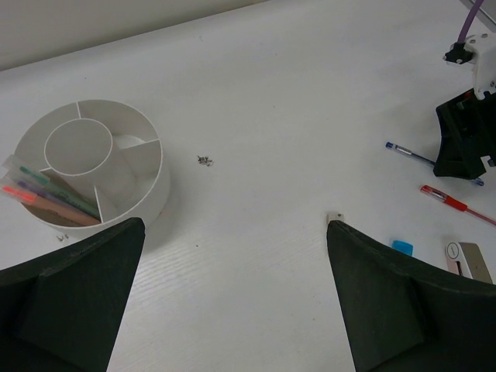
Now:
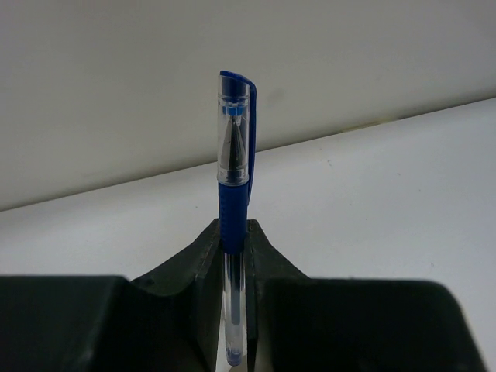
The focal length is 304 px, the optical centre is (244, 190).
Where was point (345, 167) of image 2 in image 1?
[213, 41]
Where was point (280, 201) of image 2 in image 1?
[153, 69]
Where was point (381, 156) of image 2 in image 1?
[247, 30]
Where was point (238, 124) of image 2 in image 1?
out of view
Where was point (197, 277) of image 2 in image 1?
on the gripper
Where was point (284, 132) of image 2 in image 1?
[158, 14]
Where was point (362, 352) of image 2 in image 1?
on the gripper
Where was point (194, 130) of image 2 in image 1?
[67, 10]
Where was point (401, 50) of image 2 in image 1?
out of view
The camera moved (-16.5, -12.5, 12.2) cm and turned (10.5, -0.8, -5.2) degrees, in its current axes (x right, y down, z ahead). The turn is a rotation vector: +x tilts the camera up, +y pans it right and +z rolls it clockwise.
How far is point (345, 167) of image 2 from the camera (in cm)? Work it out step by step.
Match in image 1: (213, 41)
Lens distortion: small
Corrected for the turn = (213, 41) rotated by (-10.5, 0.8, 5.2) degrees = (230, 103)
Disparity in x = 230 - 345 = -115 px
Pixels from centre = 230 - 244 = -14 px
Depth = (focal length · move right - pixels from centre · move ahead) / disparity = (304 · (-16.5) - (-14) · 12.2) / (-115) = (-5016 - (-170.8)) / (-115) = -4845.2 / (-115) = 42.1 cm
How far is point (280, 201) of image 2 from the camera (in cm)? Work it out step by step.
Match in image 1: (153, 69)
Lens distortion: small
Corrected for the turn = (153, 69) rotated by (-10.5, 0.8, 5.2) degrees = (171, 123)
Disparity in x = 171 - 280 = -109 px
Pixels from centre = 171 - 244 = -73 px
Depth = (focal length · move right - pixels from centre · move ahead) / disparity = (304 · (-16.5) - (-73) · 12.2) / (-109) = (-5016 - (-890.6)) / (-109) = -4125.4 / (-109) = 37.8 cm
